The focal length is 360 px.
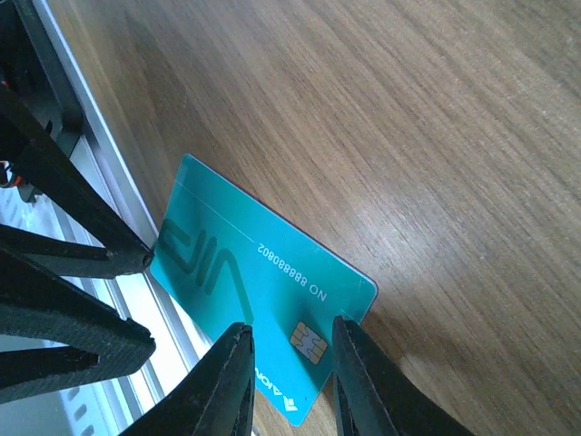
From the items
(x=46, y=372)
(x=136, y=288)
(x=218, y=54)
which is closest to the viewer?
(x=46, y=372)

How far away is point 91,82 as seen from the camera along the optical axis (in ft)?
0.563

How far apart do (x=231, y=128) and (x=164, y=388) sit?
109 mm

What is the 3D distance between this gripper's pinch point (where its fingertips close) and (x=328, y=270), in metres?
0.021

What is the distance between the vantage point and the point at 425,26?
0.272 feet

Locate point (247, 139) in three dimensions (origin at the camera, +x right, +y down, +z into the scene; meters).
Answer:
(-0.014, -0.026, 0.115)

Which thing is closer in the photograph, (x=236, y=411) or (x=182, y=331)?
(x=236, y=411)

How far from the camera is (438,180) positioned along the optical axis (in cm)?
8.2

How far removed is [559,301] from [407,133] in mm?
48

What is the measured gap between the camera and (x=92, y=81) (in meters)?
0.171

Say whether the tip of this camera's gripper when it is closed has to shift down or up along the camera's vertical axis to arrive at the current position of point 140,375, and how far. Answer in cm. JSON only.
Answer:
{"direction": "down", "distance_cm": 3.6}

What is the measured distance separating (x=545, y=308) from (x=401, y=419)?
1.64 inches

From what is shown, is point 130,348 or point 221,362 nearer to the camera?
point 221,362

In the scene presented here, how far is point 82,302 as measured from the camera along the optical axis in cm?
9.0

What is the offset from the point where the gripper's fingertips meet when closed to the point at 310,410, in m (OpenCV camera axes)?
(0.005, 0.023, 0.009)

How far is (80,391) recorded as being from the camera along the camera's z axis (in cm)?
18.4

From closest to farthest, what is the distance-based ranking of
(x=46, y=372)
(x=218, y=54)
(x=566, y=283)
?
(x=566, y=283)
(x=46, y=372)
(x=218, y=54)

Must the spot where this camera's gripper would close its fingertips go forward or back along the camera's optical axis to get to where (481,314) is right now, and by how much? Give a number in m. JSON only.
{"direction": "back", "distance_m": 0.018}

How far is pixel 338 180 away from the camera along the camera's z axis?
0.097 m

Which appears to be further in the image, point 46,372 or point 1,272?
point 46,372

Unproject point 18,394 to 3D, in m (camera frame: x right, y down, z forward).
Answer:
(-0.073, 0.047, 0.094)

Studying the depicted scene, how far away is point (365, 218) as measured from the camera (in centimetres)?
9.3

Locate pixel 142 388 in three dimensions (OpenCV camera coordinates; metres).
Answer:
(-0.066, 0.074, 0.155)

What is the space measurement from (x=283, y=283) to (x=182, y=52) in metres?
0.094

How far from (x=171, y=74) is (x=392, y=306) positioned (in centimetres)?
11.6

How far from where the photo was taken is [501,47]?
74mm

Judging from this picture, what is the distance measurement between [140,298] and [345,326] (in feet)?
0.337
